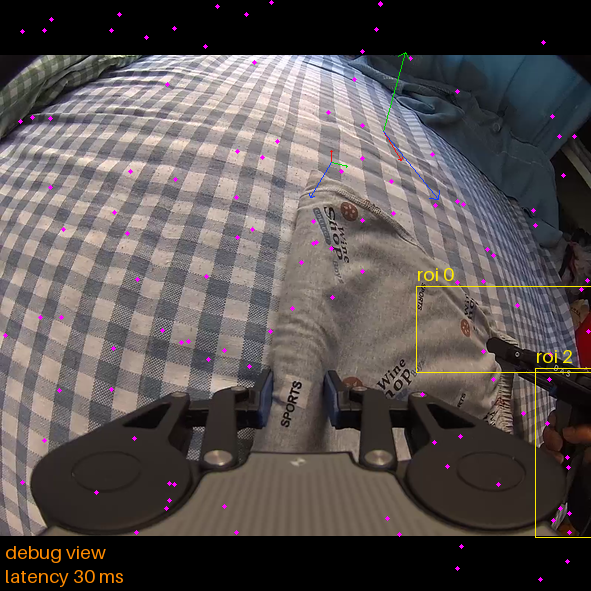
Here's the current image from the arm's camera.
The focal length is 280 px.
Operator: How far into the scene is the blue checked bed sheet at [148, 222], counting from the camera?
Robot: 177 millimetres
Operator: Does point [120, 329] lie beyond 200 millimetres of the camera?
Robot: no
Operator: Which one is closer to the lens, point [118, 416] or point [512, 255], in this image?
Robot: point [118, 416]
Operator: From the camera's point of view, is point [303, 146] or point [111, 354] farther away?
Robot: point [303, 146]
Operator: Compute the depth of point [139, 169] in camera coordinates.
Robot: 189 millimetres
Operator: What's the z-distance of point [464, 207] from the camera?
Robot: 404 millimetres
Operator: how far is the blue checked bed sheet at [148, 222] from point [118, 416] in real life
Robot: 139 millimetres
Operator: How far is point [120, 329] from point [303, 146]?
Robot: 269 millimetres
